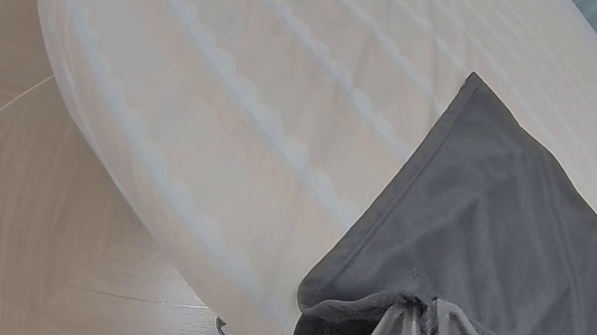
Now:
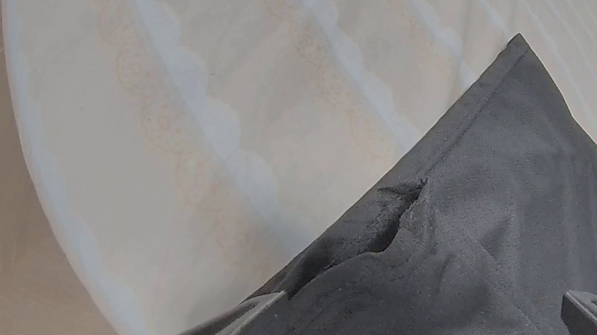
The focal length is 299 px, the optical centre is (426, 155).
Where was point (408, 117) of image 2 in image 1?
[404, 139]
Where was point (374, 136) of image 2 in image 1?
[385, 153]
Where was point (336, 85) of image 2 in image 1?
[359, 123]
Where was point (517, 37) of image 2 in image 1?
[472, 74]
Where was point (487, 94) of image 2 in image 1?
[454, 119]
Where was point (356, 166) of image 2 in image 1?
[377, 172]
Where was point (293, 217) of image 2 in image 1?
[345, 204]
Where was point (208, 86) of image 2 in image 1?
[284, 129]
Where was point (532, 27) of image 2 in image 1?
[484, 62]
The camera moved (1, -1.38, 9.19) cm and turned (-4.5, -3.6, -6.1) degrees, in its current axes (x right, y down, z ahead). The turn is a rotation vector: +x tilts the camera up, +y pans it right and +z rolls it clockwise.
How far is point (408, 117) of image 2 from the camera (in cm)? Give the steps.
In image 1: (404, 139)
Lens distortion: small
Corrected for the turn = (404, 139) rotated by (4.5, 3.6, 6.1) degrees = (426, 114)
Parallax in x = 426 - 408 = 18 px
Pixels from centre = 426 - 426 = 0 px
Depth = (focal length * move right - pixels from centre * move ahead) / parallax = (299 * 1 - 0 * 9.19) / 18 = (299 - 0) / 18 = 299 / 18 = 16.6 cm
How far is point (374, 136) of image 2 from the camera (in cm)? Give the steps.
In image 1: (385, 153)
Lens distortion: small
Corrected for the turn = (385, 153) rotated by (4.5, 3.6, 6.1) degrees = (406, 126)
Parallax in x = 406 - 374 = 32 px
Pixels from centre = 406 - 426 = -20 px
Depth = (focal length * move right - pixels from centre * move ahead) / parallax = (299 * 1 - (-20) * 9.19) / 32 = (299 - (-183.8)) / 32 = 482.8 / 32 = 15.1 cm
